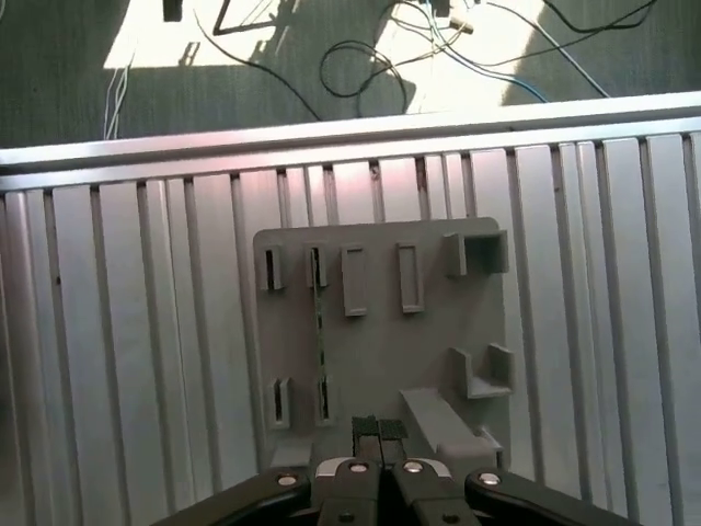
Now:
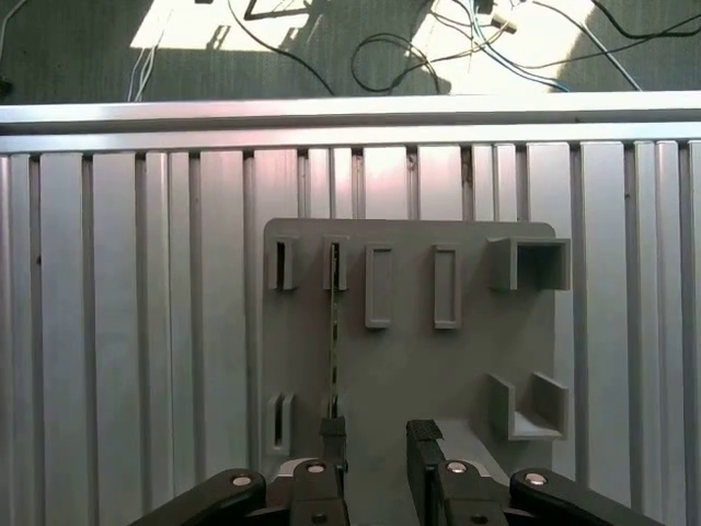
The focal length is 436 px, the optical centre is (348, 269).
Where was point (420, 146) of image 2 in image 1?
[380, 159]
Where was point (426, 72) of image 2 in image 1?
[391, 76]
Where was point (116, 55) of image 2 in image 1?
[90, 77]
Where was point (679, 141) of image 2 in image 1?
[595, 142]
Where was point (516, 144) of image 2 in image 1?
[461, 152]
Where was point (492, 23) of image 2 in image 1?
[450, 25]
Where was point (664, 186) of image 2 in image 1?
[586, 179]
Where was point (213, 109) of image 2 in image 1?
[201, 139]
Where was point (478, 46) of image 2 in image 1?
[438, 48]
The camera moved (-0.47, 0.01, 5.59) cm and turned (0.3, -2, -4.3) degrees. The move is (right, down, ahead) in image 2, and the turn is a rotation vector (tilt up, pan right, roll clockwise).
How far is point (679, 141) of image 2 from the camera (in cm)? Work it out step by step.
Match in image 1: (595, 142)
Lens distortion: small
With the camera's turn undone = (595, 142) rotated by (-0.3, 2, 4.3) degrees = (624, 162)
Disparity in x = 624 - 679 = -55 px
Pixels from centre = 624 - 348 = 276 px
Depth = (focal length * move right - pixels from centre * move ahead) / disparity = (436 * (-0.47) - 276 * 5.59) / (-55) = (-204.92 - 1542.84) / (-55) = -1747.76 / (-55) = 31.8 cm
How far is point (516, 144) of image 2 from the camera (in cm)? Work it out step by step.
Match in image 1: (461, 152)
Lens distortion: small
With the camera's turn undone = (461, 152) rotated by (-0.3, 2, 4.3) degrees = (486, 163)
Disparity in x = 486 - 516 = -30 px
Pixels from centre = 486 - 348 = 138 px
Depth = (focal length * move right - pixels from centre * move ahead) / disparity = (436 * (-0.47) - 138 * 5.59) / (-30) = (-204.92 - 771.42) / (-30) = -976.34 / (-30) = 32.5 cm
